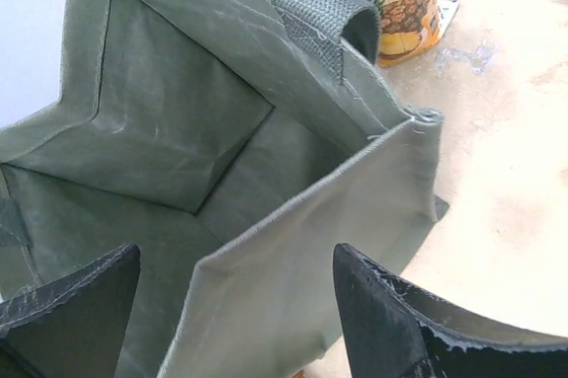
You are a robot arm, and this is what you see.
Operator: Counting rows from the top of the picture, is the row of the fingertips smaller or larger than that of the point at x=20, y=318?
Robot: smaller
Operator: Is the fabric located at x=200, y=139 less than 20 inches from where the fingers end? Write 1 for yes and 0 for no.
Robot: 1
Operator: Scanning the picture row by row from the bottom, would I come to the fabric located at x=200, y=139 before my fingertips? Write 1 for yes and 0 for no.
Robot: 0
